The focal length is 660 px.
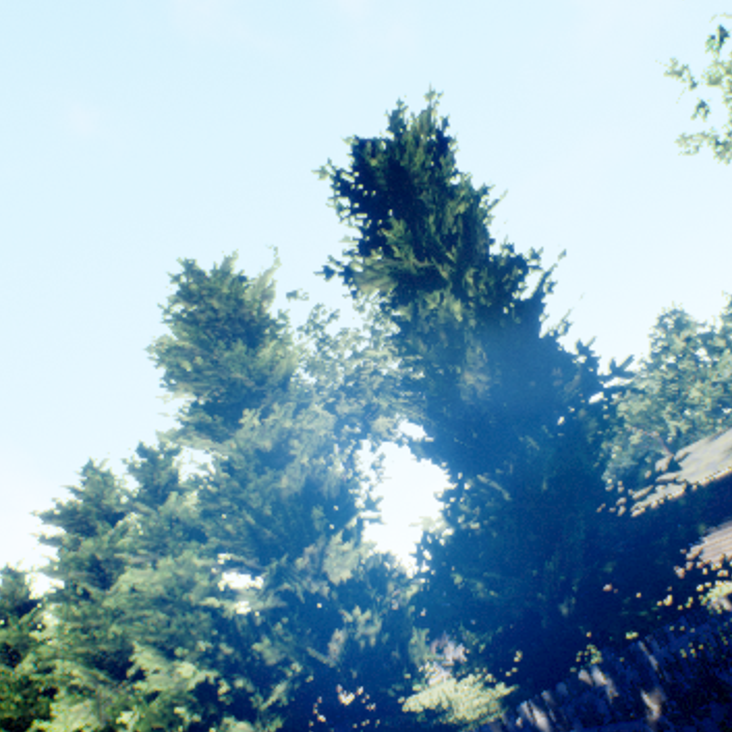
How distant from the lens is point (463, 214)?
11.9 m

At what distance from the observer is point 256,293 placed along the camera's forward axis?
1879 cm

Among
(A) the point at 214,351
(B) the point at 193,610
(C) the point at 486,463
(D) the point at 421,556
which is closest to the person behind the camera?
(D) the point at 421,556

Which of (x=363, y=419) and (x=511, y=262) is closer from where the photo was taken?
(x=511, y=262)

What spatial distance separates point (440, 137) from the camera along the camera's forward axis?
44.1 feet

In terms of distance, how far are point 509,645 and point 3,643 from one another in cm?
2893

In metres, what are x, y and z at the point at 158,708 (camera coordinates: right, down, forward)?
(-5.25, 8.83, 17.26)

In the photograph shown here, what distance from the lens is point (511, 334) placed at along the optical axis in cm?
1093

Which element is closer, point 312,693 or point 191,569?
point 312,693

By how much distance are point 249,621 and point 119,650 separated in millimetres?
11003

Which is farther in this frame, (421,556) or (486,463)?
(486,463)

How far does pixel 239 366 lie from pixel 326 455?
3.02 meters

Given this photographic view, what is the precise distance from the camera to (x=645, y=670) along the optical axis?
7.28 meters

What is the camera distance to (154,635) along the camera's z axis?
720 inches

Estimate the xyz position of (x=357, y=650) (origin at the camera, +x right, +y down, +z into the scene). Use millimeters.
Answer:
(-124, 5840, 13418)

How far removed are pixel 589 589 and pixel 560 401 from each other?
3204 mm

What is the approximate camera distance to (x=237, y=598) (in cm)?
1475

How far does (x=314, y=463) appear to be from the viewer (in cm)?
1555

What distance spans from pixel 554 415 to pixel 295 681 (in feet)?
24.5

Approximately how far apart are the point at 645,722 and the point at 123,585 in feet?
67.1

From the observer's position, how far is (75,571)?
2325 cm

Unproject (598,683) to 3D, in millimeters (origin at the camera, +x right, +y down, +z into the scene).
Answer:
(2550, 3475, 6906)

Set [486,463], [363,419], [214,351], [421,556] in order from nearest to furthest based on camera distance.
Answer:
[421,556] → [486,463] → [214,351] → [363,419]
